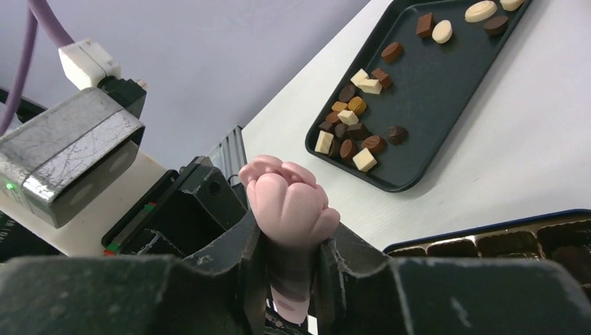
Is the spot at (270,62) or is the spot at (22,168) the farther one from the camera?
spot at (270,62)
Is the spot at (446,278) or the spot at (255,194) the nearer one?
spot at (446,278)
What's the distance between the spot at (133,202) and the spot at (446,278) (cm)? Just the number.
14.5
Say the depth of the spot at (133,202). Answer in cm. Just the number.
14.4
